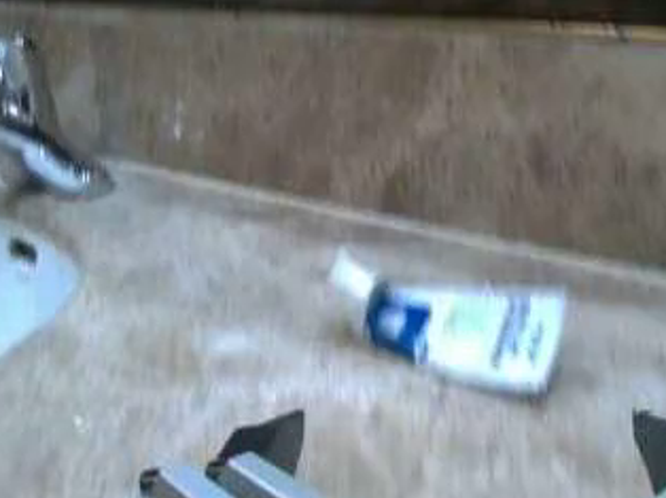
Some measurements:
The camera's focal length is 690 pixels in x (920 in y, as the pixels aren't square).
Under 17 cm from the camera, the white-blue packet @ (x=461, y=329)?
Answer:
no
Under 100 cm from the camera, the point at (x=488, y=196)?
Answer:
yes
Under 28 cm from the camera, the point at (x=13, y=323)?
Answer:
no
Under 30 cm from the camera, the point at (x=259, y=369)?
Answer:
no
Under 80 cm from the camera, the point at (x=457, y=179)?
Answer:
yes
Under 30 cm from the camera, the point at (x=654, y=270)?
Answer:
no
